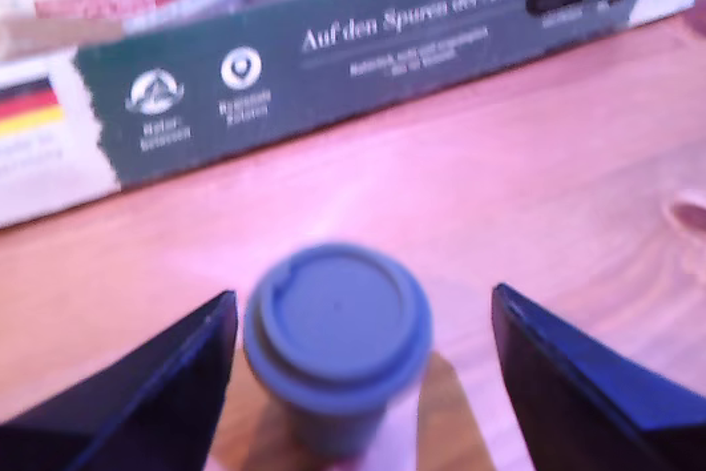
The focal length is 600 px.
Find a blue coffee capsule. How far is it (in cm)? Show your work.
Location: (337, 334)
Edge pixels: (280, 404), (395, 261)
Span in the image = sqrt((395 - 280)^2 + (404 - 261)^2) = 184 px
Physical span: about 3.4 cm
Depth = focal length * physical span / span in the image = 600 * 3.4 / 184 = 11.1 cm
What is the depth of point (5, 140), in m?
0.161
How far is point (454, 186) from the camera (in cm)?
19.7
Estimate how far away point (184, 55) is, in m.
0.169
